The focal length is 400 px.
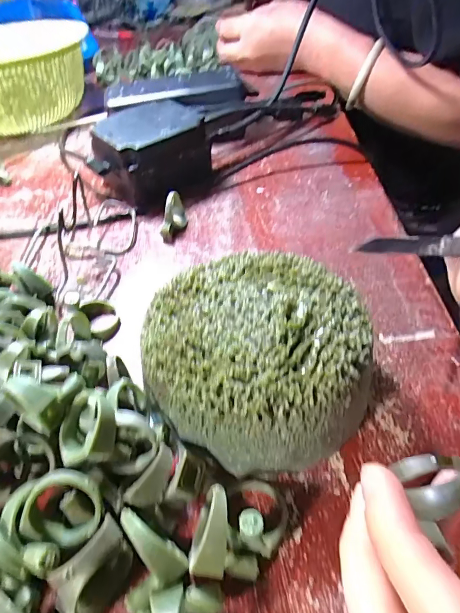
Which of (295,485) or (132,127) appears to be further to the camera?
(132,127)

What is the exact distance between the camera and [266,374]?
0.152 m

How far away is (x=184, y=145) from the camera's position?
323 millimetres

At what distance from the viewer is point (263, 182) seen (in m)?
0.351

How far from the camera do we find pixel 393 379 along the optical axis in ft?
0.660

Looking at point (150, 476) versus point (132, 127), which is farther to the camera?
point (132, 127)

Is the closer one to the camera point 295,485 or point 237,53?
point 295,485

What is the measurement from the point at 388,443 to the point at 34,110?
55.7 cm

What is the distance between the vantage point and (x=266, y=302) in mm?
180

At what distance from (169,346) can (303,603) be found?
10.7cm

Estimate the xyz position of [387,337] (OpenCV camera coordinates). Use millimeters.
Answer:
(85, 18, 222)

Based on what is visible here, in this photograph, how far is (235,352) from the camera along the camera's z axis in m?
0.162

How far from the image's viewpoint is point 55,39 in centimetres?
49.1

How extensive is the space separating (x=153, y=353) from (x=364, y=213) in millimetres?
210

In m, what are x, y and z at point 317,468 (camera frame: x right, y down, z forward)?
(0.037, 0.070, 0.170)

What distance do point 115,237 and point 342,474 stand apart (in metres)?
0.231

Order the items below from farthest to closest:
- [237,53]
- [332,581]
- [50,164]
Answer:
1. [237,53]
2. [50,164]
3. [332,581]

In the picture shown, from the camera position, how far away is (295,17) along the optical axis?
50.2 cm

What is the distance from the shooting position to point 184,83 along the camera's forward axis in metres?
0.387

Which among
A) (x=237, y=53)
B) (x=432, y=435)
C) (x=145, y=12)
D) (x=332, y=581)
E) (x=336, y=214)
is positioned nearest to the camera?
(x=332, y=581)

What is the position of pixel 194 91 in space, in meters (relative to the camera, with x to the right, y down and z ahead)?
(-0.033, -0.193, 0.378)

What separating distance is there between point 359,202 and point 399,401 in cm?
17.8

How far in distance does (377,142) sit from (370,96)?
10.4 cm
